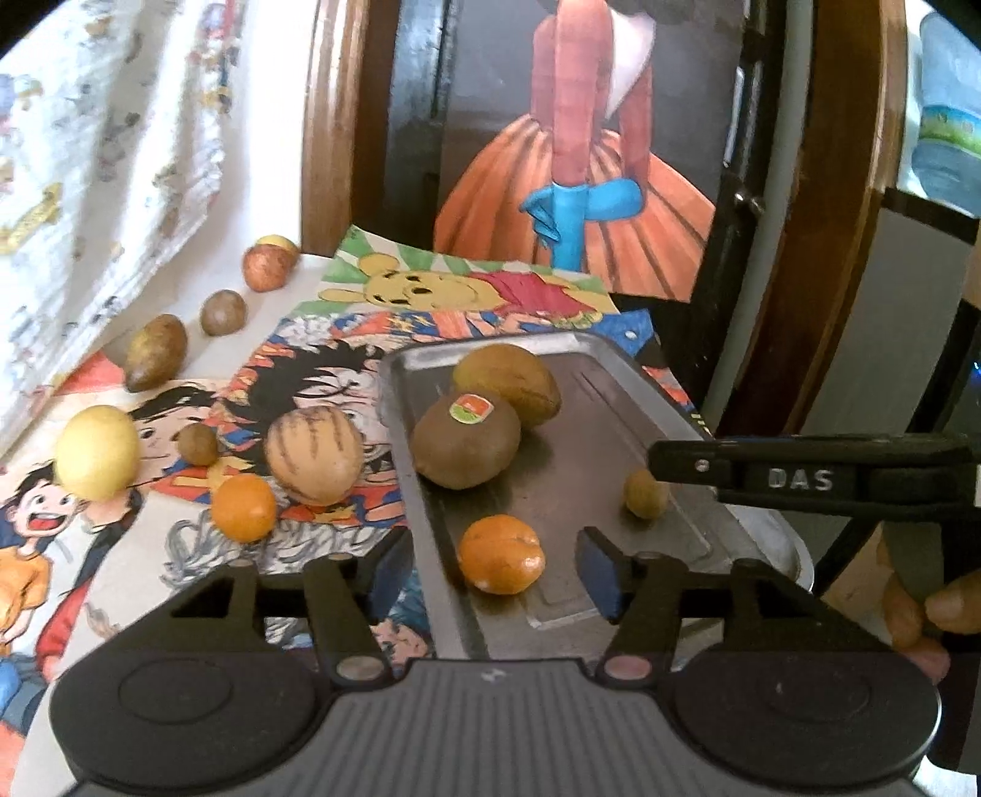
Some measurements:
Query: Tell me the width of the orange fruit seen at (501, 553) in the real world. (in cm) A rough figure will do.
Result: 4 centimeters
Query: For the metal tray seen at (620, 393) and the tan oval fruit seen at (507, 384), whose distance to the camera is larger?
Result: the metal tray
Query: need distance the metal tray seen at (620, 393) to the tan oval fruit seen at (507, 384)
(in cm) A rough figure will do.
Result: 12 centimeters
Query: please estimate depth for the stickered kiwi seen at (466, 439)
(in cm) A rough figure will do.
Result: 23 centimeters
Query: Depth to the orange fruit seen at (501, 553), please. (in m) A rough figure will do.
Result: 0.19 meters
